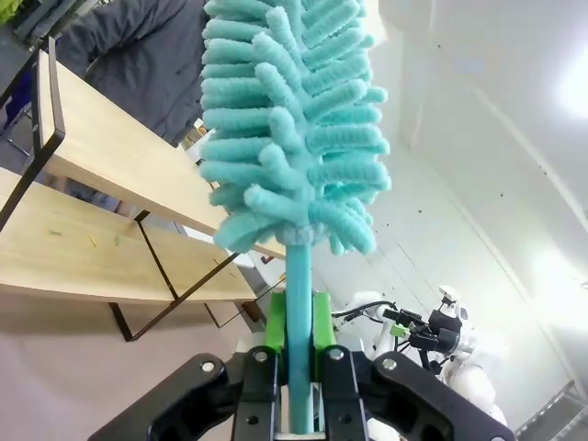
The spot at pixel 325,81 is how far from the camera?
[a] 12 mm [b] 24 mm [c] 51 mm [d] 106 mm
Answer: [d]
The spot at pixel 463,288 and the spot at pixel 206,338: which is further from the camera?
[a] the spot at pixel 463,288 [b] the spot at pixel 206,338
Answer: [a]
What's the depth to the spot at pixel 151,292?
[a] 533 mm [b] 938 mm
Answer: [a]
3000 mm — is the spot at pixel 501,167 closer than that to the camera?
[a] No [b] Yes
Answer: [b]
What distance is the spot at pixel 26,243 from the camera at?
[a] 232 mm [b] 162 mm [c] 331 mm [d] 472 mm
Answer: [c]
Say the depth of the spot at pixel 538,168.
[a] 3248 mm [b] 1717 mm [c] 11620 mm [d] 6143 mm
Answer: [b]
